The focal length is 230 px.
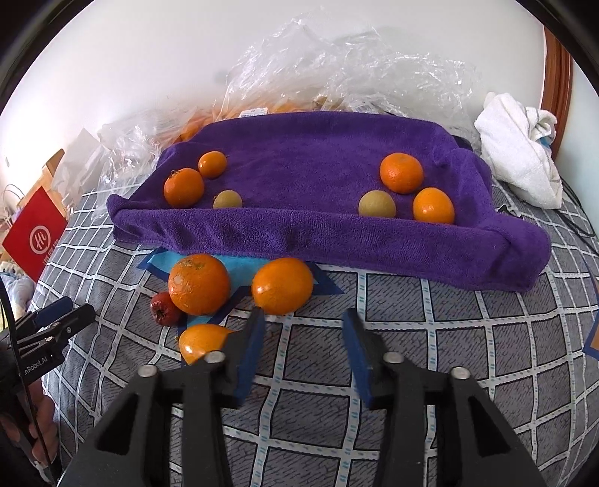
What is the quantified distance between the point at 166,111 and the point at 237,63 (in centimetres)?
16.1

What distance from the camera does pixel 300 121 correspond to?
0.877ft

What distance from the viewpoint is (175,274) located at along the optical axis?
0.125 meters

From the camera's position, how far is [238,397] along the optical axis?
0.062 meters

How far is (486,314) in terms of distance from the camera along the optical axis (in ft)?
0.368

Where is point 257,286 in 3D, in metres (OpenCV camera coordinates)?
(-0.025, 0.017, 0.123)

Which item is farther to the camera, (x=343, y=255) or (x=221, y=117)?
(x=221, y=117)

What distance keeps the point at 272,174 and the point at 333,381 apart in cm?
19.6

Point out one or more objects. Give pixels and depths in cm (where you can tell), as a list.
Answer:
- small red fruit (164, 308): 12.6 cm
- blue star mat (240, 264): 16.2 cm
- white towel (520, 150)
- purple towel-lined tray (337, 232): 13.4 cm

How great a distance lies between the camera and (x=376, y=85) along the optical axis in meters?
0.275

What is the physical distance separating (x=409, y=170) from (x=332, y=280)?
0.374 feet

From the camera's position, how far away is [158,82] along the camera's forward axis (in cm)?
33.3

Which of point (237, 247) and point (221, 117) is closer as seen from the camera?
point (237, 247)

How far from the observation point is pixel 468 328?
110 mm

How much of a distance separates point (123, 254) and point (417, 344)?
0.877 feet

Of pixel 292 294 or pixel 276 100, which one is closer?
pixel 292 294

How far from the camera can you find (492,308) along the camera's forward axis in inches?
4.51

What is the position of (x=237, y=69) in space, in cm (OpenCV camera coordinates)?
(-11.6, -32.2, 29.3)
